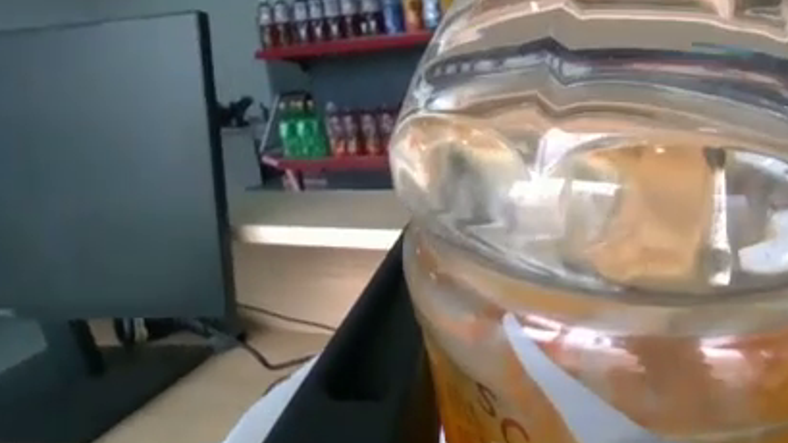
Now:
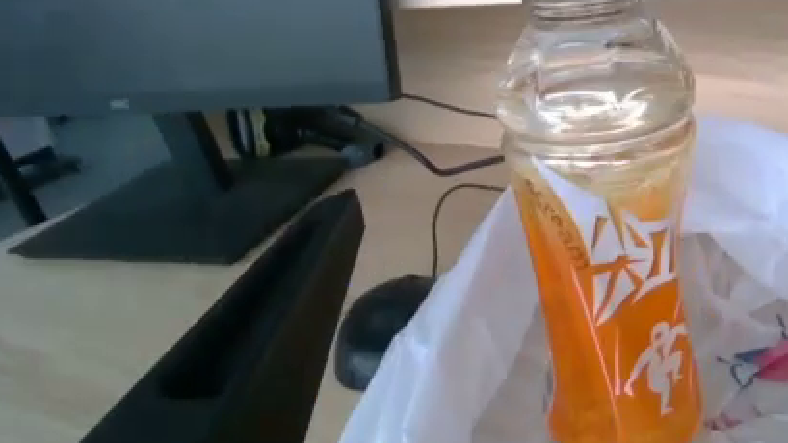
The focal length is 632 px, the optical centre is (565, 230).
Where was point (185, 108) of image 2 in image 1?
[63, 317]
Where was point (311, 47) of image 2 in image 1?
[163, 272]
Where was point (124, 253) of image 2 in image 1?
out of view
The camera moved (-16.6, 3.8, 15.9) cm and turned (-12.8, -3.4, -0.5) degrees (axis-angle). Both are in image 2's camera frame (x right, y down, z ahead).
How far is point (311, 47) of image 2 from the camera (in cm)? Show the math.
Match in image 1: (163, 272)
Lens distortion: small
With the camera's turn undone = (163, 272) rotated by (12.8, 3.4, 0.5) degrees = (210, 128)
Parallax in x = 210 - 311 = -101 px
Pixels from centre = 210 - 565 = -355 px
Depth = (focal length * move right - pixels from centre * move ahead) / parallax = (632 * (-16.6) - (-355) * 15.9) / (-101) = (-10491.2 - (-5644.5)) / (-101) = -4846.7 / (-101) = 48.0 cm
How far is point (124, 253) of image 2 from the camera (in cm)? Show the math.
Match in image 1: out of view, so can't triangulate
Estimated depth: about 54.3 cm
